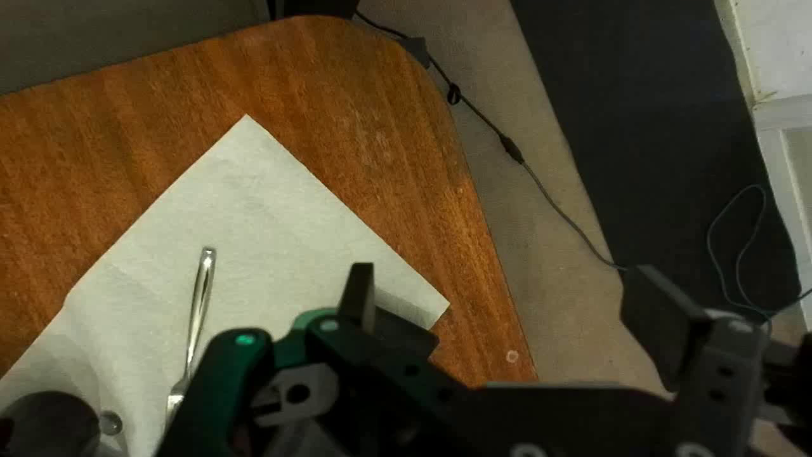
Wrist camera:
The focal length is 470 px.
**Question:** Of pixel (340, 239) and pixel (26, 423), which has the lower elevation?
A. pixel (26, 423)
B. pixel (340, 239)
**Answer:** B.

